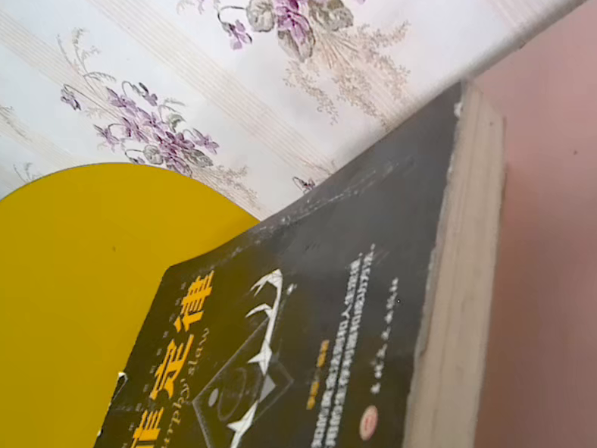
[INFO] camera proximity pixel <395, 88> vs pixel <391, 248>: Pixel <391, 248>
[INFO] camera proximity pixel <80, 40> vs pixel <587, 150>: Pixel <587, 150>
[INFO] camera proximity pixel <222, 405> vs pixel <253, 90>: Pixel <222, 405>
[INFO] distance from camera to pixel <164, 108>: 45.7 cm
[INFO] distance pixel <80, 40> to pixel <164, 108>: 7.4 cm
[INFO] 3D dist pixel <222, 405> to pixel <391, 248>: 7.7 cm
